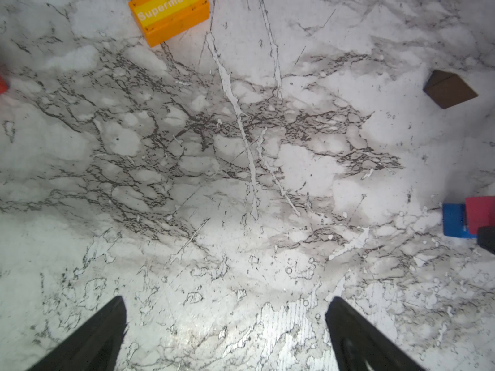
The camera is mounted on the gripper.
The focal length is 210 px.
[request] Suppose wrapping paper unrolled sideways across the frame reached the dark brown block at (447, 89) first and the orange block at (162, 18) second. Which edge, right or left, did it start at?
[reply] right
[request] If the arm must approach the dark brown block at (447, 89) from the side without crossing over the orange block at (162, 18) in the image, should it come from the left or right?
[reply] right
